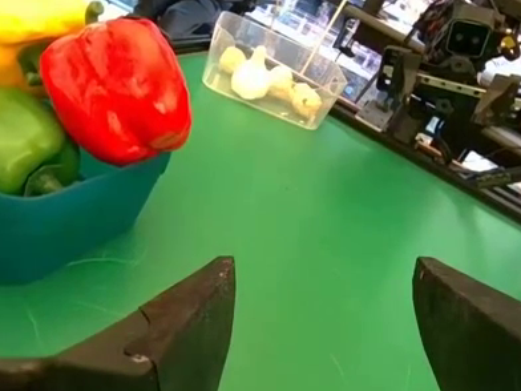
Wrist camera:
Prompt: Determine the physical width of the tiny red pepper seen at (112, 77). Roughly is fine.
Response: roughly 7 cm

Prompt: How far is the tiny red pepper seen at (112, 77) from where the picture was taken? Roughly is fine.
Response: 23 cm, roughly.

